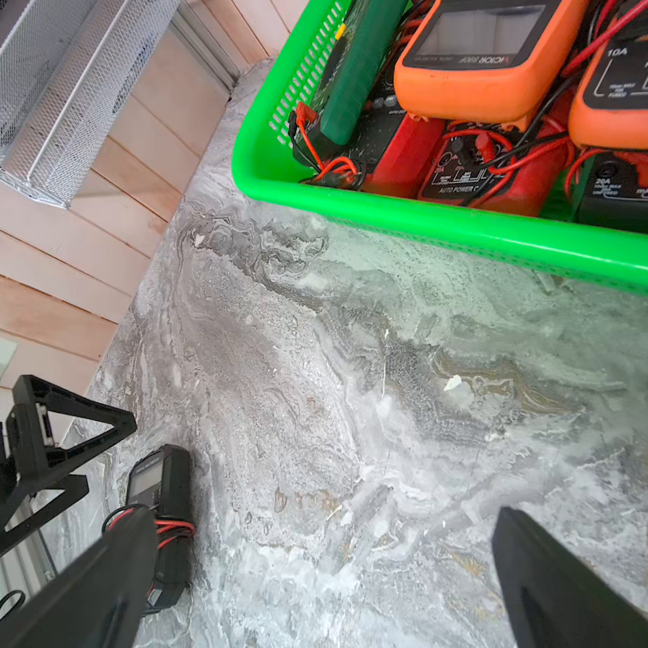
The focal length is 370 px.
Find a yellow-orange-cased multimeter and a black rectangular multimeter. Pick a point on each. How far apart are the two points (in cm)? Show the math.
Yellow-orange-cased multimeter: pixel (481, 60), depth ≈ 18.7 cm
Black rectangular multimeter: pixel (160, 475), depth ≈ 32.8 cm
Offset in the image plane ≈ 34.0 cm
Depth offset = 32.8 - 18.7 = 14.1 cm
Distance = √(offset in the image plane² + depth offset²) = √(34.0² + 14.1²) = 36.8 cm
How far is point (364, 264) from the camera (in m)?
0.326
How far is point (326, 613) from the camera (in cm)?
23.9
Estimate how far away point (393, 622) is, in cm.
21.6
